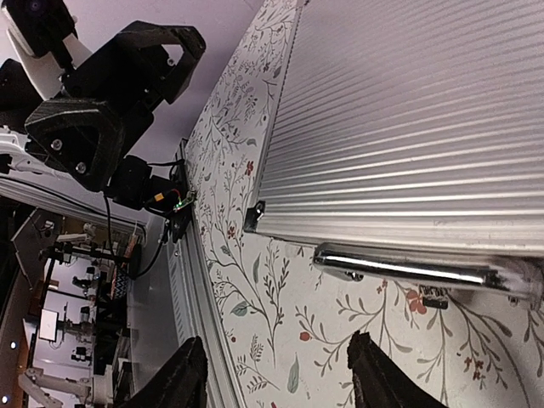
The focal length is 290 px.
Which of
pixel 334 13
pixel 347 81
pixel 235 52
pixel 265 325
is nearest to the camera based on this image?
pixel 347 81

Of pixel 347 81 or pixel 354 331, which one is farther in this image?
pixel 354 331

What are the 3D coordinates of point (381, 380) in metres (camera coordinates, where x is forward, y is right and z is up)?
(0.062, 0.028, -0.046)

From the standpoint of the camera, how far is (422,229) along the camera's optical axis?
83 mm

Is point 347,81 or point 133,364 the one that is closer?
point 347,81

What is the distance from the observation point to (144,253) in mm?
745

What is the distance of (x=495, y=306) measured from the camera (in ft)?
0.323

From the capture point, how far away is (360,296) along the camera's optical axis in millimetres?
165

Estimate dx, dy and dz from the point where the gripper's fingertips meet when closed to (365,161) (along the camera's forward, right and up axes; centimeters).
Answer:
(1.6, 3.5, 6.8)

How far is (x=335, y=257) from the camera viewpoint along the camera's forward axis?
117 mm

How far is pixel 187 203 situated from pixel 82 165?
0.333m

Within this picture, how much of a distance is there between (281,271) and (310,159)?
12.4 cm

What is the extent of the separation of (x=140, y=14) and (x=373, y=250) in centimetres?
67.6

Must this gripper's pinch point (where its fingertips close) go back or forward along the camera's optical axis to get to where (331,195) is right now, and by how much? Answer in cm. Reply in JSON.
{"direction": "forward", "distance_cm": 2.8}

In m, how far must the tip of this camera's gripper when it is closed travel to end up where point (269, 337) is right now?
0.142

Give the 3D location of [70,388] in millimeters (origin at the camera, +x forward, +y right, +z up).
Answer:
(680, -698, -640)

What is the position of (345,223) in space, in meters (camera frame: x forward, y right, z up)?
(0.110, 0.028, -0.008)

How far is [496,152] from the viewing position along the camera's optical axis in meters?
0.066

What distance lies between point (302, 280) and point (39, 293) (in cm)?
429.9

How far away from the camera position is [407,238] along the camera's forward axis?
0.283ft

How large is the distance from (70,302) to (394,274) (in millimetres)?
4133

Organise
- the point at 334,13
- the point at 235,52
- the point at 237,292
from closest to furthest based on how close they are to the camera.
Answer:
the point at 334,13, the point at 237,292, the point at 235,52

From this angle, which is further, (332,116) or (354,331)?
(354,331)

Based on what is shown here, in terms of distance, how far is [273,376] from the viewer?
204 millimetres

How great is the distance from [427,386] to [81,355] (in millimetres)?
4125

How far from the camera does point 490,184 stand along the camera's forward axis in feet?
0.218

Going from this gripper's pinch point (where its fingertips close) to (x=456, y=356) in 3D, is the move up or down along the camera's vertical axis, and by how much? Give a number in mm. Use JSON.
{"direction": "down", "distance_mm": 21}
